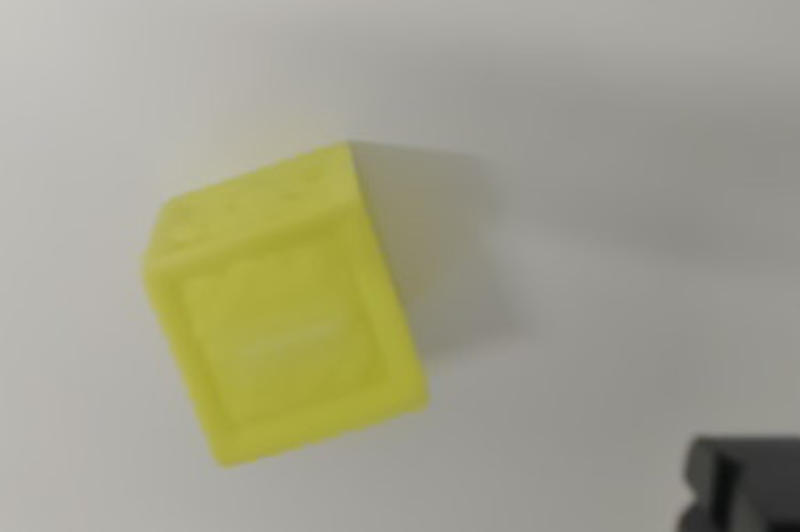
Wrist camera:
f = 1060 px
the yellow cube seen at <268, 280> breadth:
5.3 centimeters
